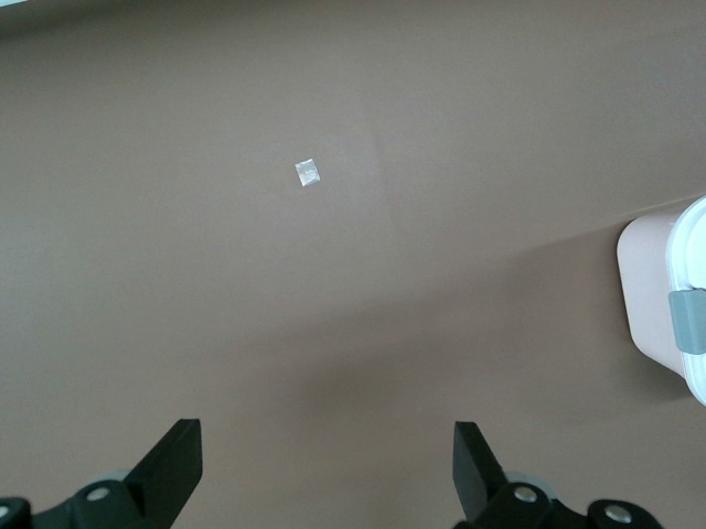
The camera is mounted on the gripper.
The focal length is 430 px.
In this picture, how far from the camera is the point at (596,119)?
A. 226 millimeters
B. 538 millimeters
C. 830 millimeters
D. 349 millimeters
B.

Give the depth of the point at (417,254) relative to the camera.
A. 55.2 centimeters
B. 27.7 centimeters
A.

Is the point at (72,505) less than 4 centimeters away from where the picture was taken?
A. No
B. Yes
A.

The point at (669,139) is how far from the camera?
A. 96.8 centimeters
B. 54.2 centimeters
B.

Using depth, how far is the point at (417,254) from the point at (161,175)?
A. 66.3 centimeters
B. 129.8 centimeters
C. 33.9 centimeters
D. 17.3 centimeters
C.

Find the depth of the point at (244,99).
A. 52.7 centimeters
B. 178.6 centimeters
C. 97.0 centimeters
A.

